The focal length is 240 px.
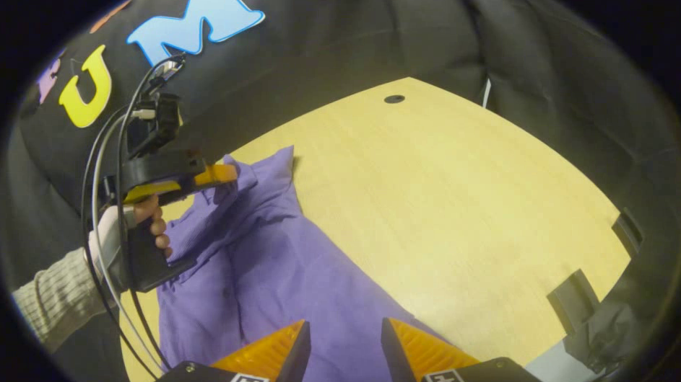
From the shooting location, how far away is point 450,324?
0.16m

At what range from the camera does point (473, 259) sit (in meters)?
0.20

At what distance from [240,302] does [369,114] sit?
1.670 feet

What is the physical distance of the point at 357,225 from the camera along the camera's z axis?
0.29 metres

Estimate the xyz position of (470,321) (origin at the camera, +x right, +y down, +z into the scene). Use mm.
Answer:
(121, 132, 155)

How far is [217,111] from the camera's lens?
0.57 meters

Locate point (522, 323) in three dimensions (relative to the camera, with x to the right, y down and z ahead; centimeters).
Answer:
(17.1, 13.2, 12.9)

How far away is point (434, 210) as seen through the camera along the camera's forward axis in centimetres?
26.6

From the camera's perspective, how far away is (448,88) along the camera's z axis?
65.0 cm

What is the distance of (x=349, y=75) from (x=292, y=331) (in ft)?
2.31

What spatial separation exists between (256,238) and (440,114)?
1.444 feet

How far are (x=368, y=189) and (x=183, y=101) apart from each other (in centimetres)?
59.6

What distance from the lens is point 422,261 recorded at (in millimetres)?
223

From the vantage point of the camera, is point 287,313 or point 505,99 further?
point 505,99

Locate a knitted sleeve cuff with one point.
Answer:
(59, 300)

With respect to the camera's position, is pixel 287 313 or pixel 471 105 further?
pixel 471 105

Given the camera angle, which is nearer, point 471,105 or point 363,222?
point 363,222

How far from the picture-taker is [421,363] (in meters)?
0.07
